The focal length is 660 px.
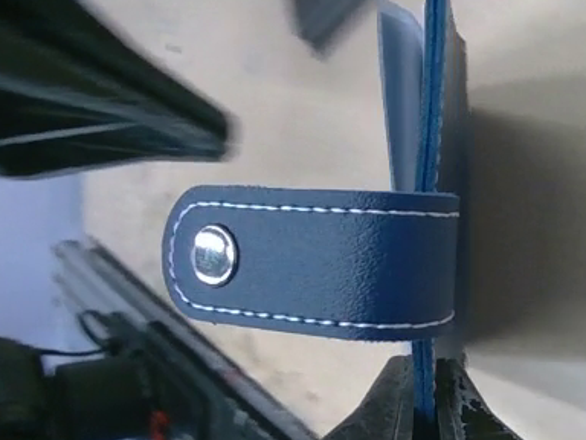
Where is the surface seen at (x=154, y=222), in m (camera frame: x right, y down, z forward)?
(-0.101, 0.003, 0.537)

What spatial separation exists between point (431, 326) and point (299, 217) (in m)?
0.025

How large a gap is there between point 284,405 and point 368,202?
295 mm

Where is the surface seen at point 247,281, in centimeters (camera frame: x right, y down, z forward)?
(-0.6, 1.0, 10.5)

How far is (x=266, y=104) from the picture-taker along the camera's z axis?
0.378 m

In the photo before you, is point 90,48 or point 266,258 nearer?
point 266,258

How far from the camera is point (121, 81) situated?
0.760 ft

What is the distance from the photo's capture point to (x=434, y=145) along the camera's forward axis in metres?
0.104

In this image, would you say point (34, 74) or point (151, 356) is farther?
point (151, 356)

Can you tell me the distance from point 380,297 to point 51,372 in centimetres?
44.9

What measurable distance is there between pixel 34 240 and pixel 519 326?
0.643 m

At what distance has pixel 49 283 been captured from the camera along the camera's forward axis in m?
0.781

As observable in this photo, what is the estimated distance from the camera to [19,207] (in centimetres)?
75.0

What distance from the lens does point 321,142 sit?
1.087ft

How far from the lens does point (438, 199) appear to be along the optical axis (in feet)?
0.313

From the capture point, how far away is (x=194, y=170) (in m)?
0.467

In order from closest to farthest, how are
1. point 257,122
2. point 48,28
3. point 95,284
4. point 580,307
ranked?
point 580,307 < point 48,28 < point 257,122 < point 95,284

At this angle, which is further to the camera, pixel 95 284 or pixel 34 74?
pixel 95 284

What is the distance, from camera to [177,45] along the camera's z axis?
0.482m

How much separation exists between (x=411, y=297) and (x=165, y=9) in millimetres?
448

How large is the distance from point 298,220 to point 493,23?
0.162 m

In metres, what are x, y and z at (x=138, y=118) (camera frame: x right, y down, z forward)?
(-0.049, -0.033, 0.238)

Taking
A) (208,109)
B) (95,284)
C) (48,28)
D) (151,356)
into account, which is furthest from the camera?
(95,284)
